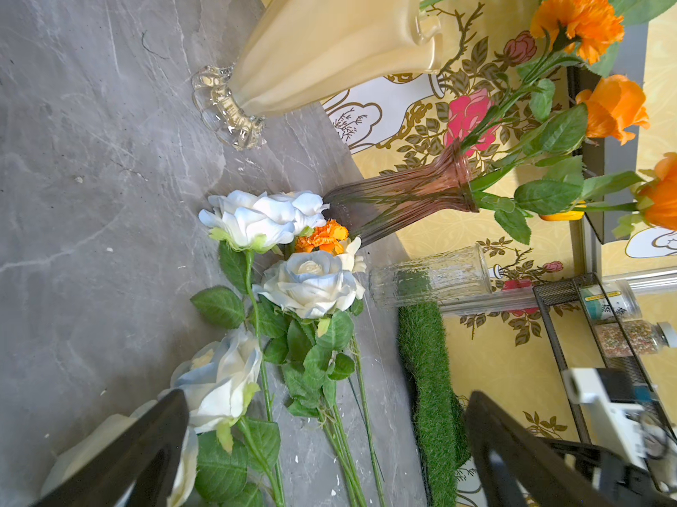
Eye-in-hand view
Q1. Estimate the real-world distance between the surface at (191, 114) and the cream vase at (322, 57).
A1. Approx. 14.9 centimeters

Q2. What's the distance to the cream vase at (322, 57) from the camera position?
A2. Approx. 23.3 centimeters

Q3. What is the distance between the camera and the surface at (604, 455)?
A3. Approx. 25.7 centimeters

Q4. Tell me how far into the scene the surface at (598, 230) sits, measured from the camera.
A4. Approx. 53.6 centimeters

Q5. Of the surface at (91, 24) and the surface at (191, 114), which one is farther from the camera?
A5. The surface at (191, 114)

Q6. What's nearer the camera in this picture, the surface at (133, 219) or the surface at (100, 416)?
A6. The surface at (100, 416)

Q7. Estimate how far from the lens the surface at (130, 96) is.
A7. Approx. 23.2 centimeters

